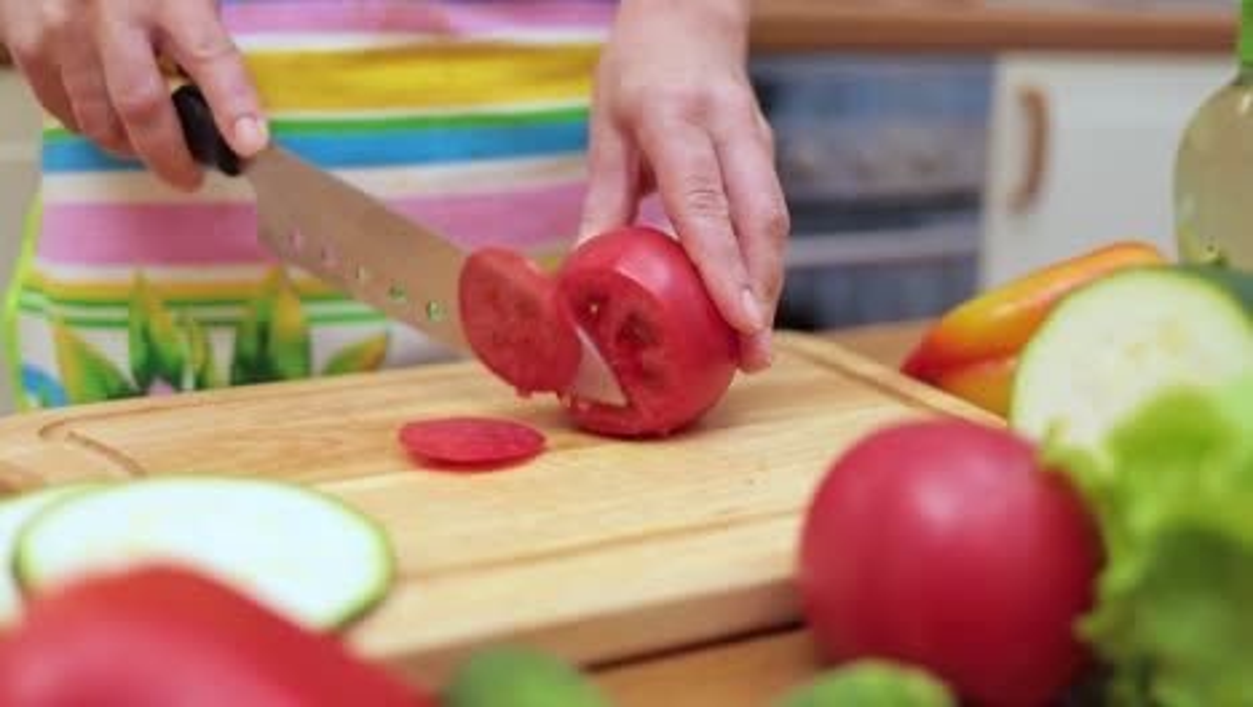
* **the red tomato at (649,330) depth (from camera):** 87 centimeters.
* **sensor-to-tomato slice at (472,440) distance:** 84 centimeters.
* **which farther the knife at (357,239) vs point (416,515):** The knife at (357,239).
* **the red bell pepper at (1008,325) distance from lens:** 92 centimeters.
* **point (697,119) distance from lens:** 92 centimeters.
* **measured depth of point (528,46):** 105 centimeters.
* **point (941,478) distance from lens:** 66 centimeters.
